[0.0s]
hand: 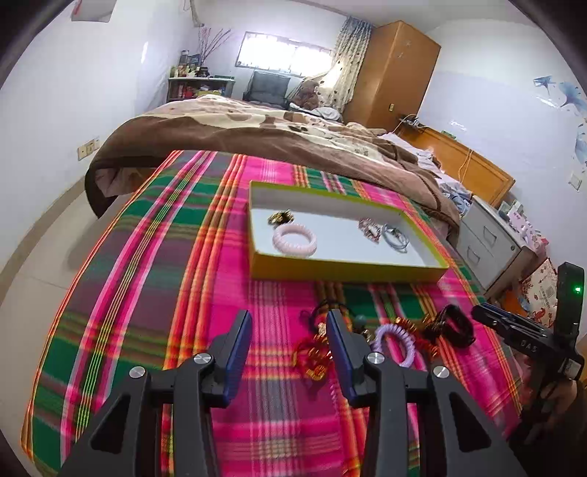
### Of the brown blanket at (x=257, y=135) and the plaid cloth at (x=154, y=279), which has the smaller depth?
the plaid cloth

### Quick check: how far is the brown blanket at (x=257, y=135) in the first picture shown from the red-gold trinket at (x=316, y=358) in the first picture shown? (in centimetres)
~82.7 cm

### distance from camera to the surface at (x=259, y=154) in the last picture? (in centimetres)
~71.7 cm

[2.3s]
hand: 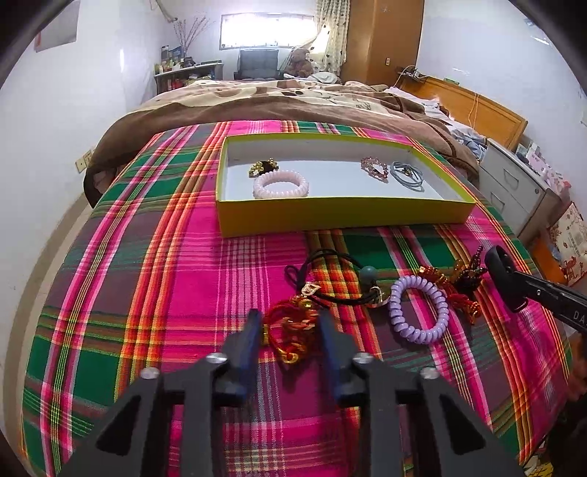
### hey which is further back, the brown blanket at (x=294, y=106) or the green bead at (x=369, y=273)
the brown blanket

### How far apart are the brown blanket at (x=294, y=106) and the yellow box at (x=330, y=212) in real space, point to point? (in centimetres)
~77.9 cm

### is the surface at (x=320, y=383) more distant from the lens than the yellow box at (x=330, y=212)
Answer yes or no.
no

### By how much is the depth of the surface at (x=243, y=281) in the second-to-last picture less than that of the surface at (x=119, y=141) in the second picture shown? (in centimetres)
31.8 cm

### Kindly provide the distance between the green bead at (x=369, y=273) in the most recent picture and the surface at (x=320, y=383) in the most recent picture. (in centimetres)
~7.7 cm

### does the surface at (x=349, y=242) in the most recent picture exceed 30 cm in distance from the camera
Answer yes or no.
no

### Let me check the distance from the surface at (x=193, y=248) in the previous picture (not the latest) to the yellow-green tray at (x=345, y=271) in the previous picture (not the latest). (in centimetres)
~16.0 cm

